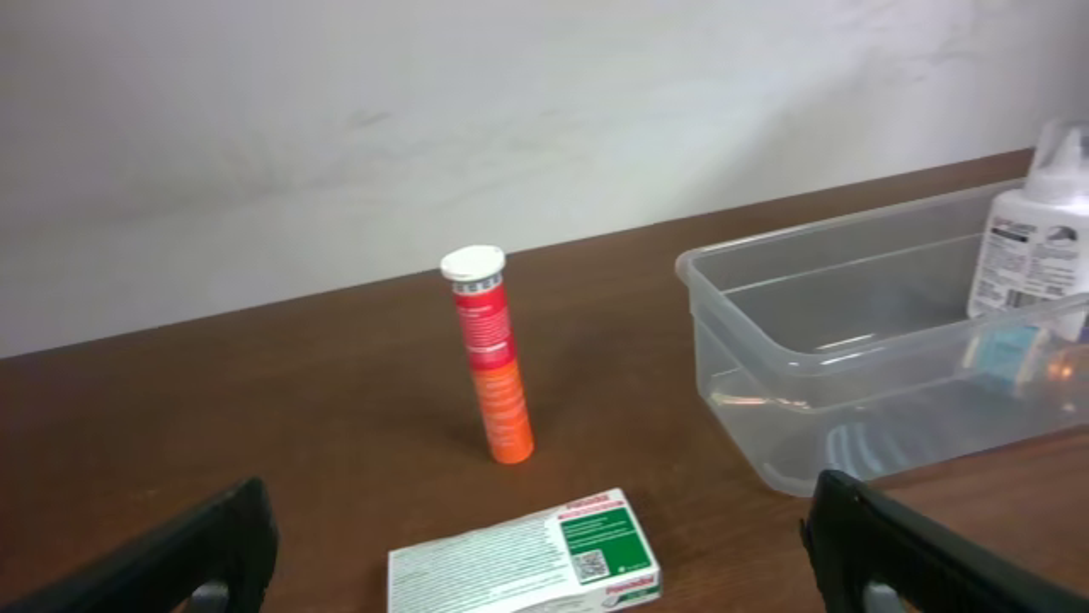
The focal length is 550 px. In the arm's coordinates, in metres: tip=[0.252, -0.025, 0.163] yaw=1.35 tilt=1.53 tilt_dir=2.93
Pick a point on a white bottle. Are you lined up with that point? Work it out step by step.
White bottle: at (1033, 254)
Spot straight below the gripper: below the image
Error right in the image: about 0.298 m
Error up in the image: about 0.254 m
Image right, in the arm's axes = (cos(yaw), sin(yaw)) = (cos(1.35), sin(1.35)) = (0.219, 0.976)
Image up, in the arm's axes = (-sin(yaw), cos(yaw)) = (-0.976, 0.219)
Move = error right * image right + error up * image up = 0.298 * (0.219, 0.976) + 0.254 * (-0.976, 0.219) = (-0.183, 0.346) m
Target = tip + move = (0.252, -0.025) + (-0.183, 0.346) = (0.069, 0.321) m
Length of the move = sqrt((-0.183)^2 + 0.346^2) = 0.391 m
Lined up (within 0.02 m)? 0.391 >= 0.02, so no
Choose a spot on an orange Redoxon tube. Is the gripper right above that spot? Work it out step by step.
Orange Redoxon tube: at (470, 266)
Spot straight below the gripper: below the image
Error right in the image: about -0.045 m
Error up in the image: about 0.194 m
Image right, in the arm's axes = (cos(yaw), sin(yaw)) = (cos(1.35), sin(1.35)) = (0.219, 0.976)
Image up, in the arm's axes = (-sin(yaw), cos(yaw)) = (-0.976, 0.219)
Move = error right * image right + error up * image up = -0.045 * (0.219, 0.976) + 0.194 * (-0.976, 0.219) = (-0.199, -0.001) m
Target = tip + move = (0.252, -0.025) + (-0.199, -0.001) = (0.053, -0.026) m
Length of the move = sqrt((-0.199)^2 + (-0.001)^2) = 0.199 m
Lined up (within 0.02 m)? 0.199 >= 0.02, so no
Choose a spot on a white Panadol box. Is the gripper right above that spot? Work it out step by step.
White Panadol box: at (562, 561)
Spot straight below the gripper: below the image
Error right in the image: about -0.011 m
Error up in the image: about 0.099 m
Image right, in the arm's axes = (cos(yaw), sin(yaw)) = (cos(1.35), sin(1.35)) = (0.219, 0.976)
Image up, in the arm's axes = (-sin(yaw), cos(yaw)) = (-0.976, 0.219)
Move = error right * image right + error up * image up = -0.011 * (0.219, 0.976) + 0.099 * (-0.976, 0.219) = (-0.099, 0.011) m
Target = tip + move = (0.252, -0.025) + (-0.099, 0.011) = (0.153, -0.014) m
Length of the move = sqrt((-0.099)^2 + 0.011^2) = 0.100 m
Lined up (within 0.02 m)? 0.100 >= 0.02, so no
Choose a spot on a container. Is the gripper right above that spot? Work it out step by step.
Container: at (863, 383)
Spot straight below the gripper: below the image
Error right in the image: about 0.135 m
Error up in the image: about 0.138 m
Image right, in the arm's axes = (cos(yaw), sin(yaw)) = (cos(1.35), sin(1.35)) = (0.219, 0.976)
Image up, in the arm's axes = (-sin(yaw), cos(yaw)) = (-0.976, 0.219)
Move = error right * image right + error up * image up = 0.135 * (0.219, 0.976) + 0.138 * (-0.976, 0.219) = (-0.105, 0.162) m
Target = tip + move = (0.252, -0.025) + (-0.105, 0.162) = (0.147, 0.137) m
Length of the move = sqrt((-0.105)^2 + 0.162^2) = 0.193 m
Lined up (within 0.02 m)? 0.193 >= 0.02, so no
